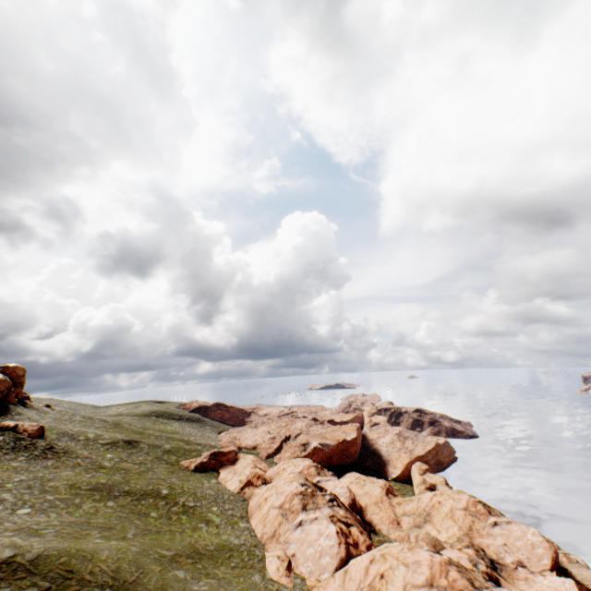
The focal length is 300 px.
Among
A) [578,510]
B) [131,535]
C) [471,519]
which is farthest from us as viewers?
[578,510]

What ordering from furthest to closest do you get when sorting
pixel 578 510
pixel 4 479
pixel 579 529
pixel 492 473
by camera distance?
pixel 492 473 → pixel 578 510 → pixel 579 529 → pixel 4 479

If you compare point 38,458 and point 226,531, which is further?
point 38,458

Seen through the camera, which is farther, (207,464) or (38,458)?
(207,464)

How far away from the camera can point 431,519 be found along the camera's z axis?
44.3 m

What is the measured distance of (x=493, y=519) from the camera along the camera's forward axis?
42.0m

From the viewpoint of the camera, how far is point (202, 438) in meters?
74.0

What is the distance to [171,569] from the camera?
76.9ft

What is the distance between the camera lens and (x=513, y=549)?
38.1 metres

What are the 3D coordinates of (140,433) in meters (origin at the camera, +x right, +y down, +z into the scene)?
(-33.96, 30.31, 64.88)

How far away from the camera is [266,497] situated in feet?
127

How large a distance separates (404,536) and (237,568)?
2509 cm

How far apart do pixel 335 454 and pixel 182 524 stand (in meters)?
48.9

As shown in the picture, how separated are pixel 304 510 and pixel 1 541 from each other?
2650 cm

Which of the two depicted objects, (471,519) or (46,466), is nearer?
(46,466)

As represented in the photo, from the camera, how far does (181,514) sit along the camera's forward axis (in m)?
34.6

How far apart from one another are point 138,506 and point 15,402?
34.5m

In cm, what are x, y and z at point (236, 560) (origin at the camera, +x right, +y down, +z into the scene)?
(-553, 2504, 2788)

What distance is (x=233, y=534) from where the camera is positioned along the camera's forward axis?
108 ft

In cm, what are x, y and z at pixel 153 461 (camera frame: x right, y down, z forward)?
(-2439, 2852, 5084)

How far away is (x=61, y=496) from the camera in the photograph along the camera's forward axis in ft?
105

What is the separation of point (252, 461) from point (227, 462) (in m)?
5.94

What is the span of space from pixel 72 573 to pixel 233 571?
13021 millimetres
